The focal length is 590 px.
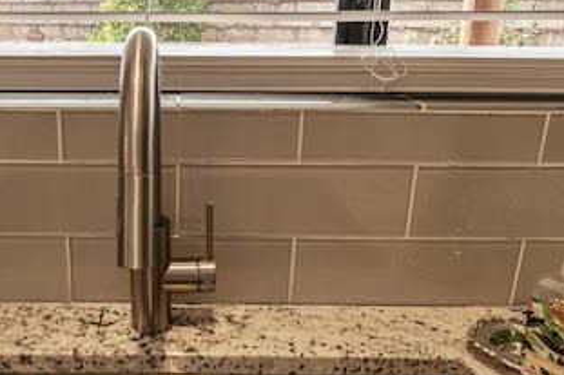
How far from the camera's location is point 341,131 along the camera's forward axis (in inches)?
30.5

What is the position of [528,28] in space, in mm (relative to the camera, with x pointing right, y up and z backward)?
(321, 215, -858)

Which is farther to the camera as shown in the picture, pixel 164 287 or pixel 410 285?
pixel 410 285

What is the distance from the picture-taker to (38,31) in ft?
2.50

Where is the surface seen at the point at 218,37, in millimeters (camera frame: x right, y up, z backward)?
(-88, 206, -800)

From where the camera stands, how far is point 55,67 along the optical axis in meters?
0.72

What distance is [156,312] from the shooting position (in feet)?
2.38

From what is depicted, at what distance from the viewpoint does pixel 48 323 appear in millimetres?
744

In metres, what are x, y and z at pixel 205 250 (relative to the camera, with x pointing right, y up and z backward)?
(-0.10, -0.08, -0.73)

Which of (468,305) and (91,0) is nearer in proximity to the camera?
(91,0)

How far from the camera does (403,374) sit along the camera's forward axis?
77 cm

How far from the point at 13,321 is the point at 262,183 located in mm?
374

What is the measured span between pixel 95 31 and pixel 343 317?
0.51 meters

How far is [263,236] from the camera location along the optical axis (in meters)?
0.81

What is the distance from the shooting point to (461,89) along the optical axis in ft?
2.67

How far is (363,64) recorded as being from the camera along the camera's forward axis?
30.8 inches

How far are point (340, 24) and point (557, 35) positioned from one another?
281mm

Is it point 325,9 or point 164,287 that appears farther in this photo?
point 325,9

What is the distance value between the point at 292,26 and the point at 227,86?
134 mm

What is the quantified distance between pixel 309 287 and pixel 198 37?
1.23 ft

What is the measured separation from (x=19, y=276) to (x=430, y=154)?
57 cm
